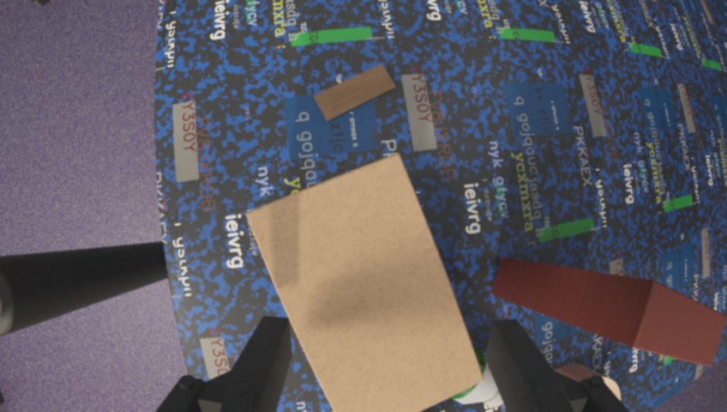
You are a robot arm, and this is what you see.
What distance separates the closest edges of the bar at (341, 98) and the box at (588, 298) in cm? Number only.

18.7

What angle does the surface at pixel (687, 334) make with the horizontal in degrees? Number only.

0

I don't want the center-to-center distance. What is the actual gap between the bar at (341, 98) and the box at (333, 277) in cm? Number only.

6.6

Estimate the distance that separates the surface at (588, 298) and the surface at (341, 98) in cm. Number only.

25.2

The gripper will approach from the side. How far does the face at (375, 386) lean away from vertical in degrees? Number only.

90

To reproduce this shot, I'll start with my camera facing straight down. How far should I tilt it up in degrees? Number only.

7

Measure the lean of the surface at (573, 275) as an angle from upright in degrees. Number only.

0

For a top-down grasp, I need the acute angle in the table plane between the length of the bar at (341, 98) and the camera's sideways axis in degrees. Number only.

29

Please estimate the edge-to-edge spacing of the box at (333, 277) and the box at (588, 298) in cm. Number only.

8.3

